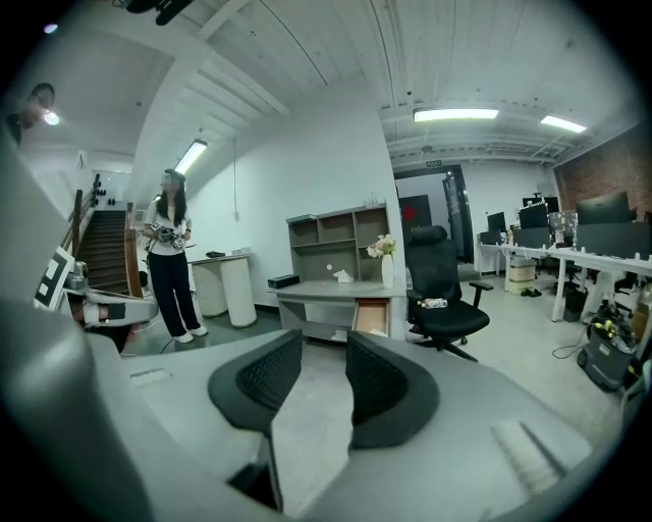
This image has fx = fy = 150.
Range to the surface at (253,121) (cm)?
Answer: Approx. 162.1 centimeters
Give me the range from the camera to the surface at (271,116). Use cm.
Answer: Approx. 154.4 centimeters
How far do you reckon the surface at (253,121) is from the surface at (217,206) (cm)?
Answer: Approx. 137.3 centimeters
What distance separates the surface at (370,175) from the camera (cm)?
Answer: Approx. 117.5 centimeters
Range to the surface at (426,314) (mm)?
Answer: Approx. 977 millimeters
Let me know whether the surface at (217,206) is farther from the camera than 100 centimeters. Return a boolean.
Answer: True
